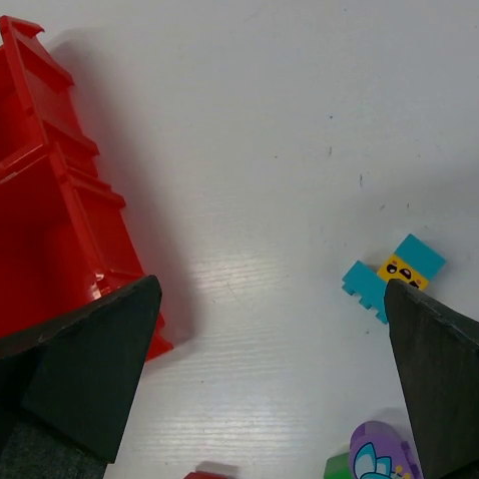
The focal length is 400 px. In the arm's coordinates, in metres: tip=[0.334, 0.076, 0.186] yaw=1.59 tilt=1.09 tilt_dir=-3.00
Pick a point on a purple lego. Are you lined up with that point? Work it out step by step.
Purple lego: pixel (380, 455)
Where the gripper would land, going straight down: (328, 303)
Error right in the picture ≈ 0.036 m
Error up in the picture ≈ -0.101 m
Picture right, in the arm's axes = (cos(yaw), sin(yaw)) = (cos(1.59), sin(1.59)) = (-0.019, 1.000)
Picture up, in the arm's axes = (-sin(yaw), cos(yaw)) = (-1.000, -0.019)
Move = error right * picture right + error up * picture up = 0.036 * (-0.019, 1.000) + (-0.101) * (-1.000, -0.019) = (0.100, 0.038) m
New position = tip + move = (0.334, 0.076) + (0.100, 0.038) = (0.434, 0.114) m
Length of the move = sqrt(0.100^2 + 0.038^2) = 0.107 m
Lined up (within 0.02 m)? 0.107 >= 0.02, so no
